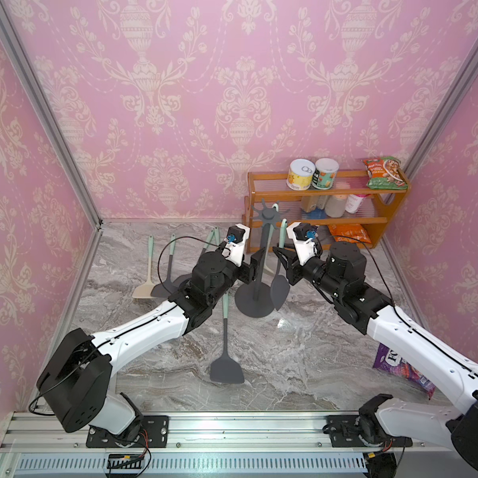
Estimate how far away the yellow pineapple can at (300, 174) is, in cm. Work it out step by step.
Endpoints: (300, 158), (300, 191)
Real span ≈ 9.8 cm
Span in pixels = 191 - 158 = 33 px
Focal length ≈ 300 px
Depth = focal length × real span / span in pixels = 300 × 9.8 / 33 = 89.1 cm
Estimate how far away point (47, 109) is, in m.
0.882
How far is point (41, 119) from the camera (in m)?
0.891
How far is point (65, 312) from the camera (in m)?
1.024
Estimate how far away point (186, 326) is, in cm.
58.1
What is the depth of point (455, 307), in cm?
86.7
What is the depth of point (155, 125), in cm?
94.1
